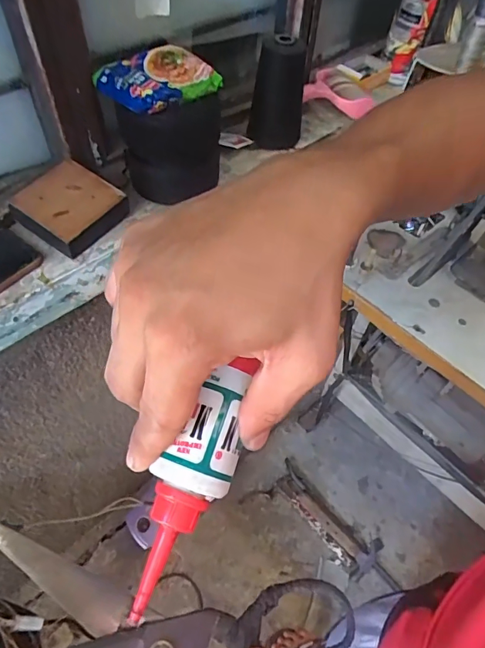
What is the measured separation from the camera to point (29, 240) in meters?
0.543

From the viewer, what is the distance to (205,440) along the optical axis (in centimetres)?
20.2

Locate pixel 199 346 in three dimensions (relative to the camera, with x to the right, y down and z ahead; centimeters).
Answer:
(-1.5, 0.8, 15.4)

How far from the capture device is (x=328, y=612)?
1.187 metres

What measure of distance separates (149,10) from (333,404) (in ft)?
3.858

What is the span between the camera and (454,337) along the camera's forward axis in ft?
2.773

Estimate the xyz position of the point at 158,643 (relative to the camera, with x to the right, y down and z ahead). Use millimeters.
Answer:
(-37, 142, 193)

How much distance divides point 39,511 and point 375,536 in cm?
95.4

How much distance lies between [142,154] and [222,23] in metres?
0.318

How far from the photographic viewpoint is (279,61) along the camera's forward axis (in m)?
0.618

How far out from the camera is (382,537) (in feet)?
4.320

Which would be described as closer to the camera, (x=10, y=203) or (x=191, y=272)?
(x=191, y=272)

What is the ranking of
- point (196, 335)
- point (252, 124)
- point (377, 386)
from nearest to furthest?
point (196, 335)
point (252, 124)
point (377, 386)

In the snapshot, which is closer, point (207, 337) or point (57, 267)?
point (207, 337)

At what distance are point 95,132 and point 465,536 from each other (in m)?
1.454

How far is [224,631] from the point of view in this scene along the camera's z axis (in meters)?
0.204

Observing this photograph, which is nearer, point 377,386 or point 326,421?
point 377,386

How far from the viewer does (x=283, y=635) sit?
1.142 metres

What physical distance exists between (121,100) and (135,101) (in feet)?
0.084

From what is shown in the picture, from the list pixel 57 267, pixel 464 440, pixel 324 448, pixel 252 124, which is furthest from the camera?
pixel 324 448

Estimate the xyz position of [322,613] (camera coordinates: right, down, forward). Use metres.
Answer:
(0.217, 0.790, 1.190)

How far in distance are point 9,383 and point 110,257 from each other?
25.8 centimetres

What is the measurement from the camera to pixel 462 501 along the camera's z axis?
3.874 feet
